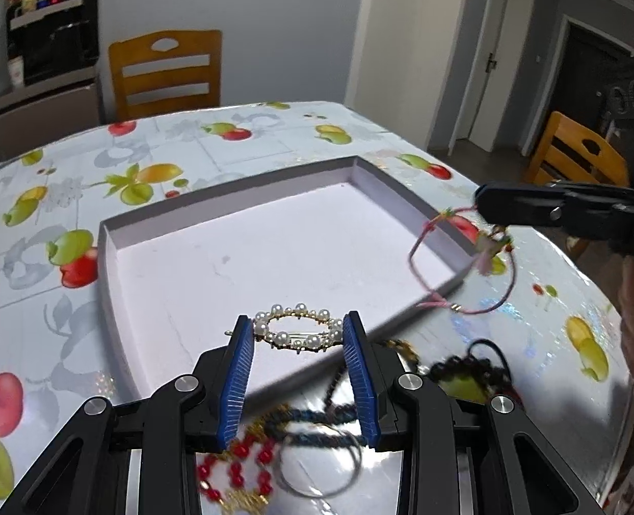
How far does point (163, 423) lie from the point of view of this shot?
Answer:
6.1 cm
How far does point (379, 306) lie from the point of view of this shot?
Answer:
24.9 cm
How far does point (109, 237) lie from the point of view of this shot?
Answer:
23.3 cm
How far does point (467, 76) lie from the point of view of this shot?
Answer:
203.6 cm
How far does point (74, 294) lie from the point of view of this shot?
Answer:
20.6 cm
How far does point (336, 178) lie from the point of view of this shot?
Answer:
36.4 cm
